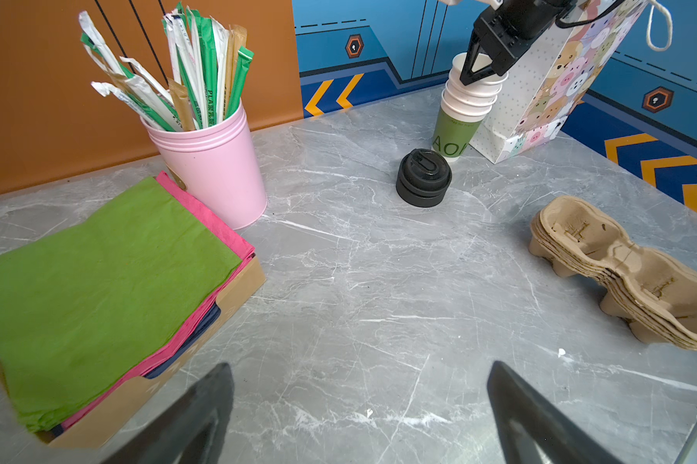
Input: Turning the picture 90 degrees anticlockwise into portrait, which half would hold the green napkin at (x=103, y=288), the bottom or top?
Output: bottom
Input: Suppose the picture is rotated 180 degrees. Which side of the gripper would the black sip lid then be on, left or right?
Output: left
